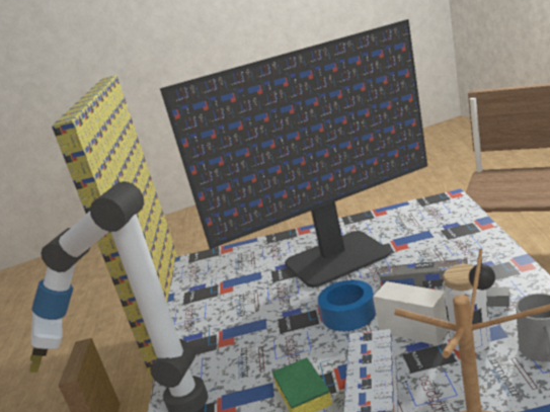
Of the point at (252, 244) and the box at (372, 392), the one with the larger depth is the point at (252, 244).
Looking through the camera, the mug at (541, 332) is about 93.2 cm away.
Out of the point at (323, 316) and the sponge at (302, 389), the one further from the camera is the point at (323, 316).
As far as I can tell, the point at (206, 395) is 106.4 cm from the camera.
Seen from the camera, of the point at (460, 266) and the point at (183, 130) the further one is the point at (183, 130).
Along the camera's viewing axis, the point at (285, 261) is 146.1 cm out.
The distance separating the mug at (541, 332) and the sponge at (302, 389) is roughly 39.6 cm.
